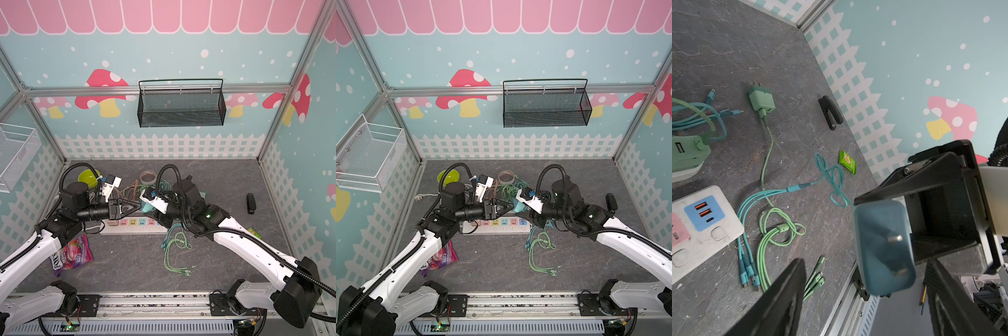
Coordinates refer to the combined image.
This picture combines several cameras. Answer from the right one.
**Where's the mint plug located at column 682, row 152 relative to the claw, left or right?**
Left, as far as I can tell.

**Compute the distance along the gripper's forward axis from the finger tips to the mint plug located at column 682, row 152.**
Estimated 0.132 m.

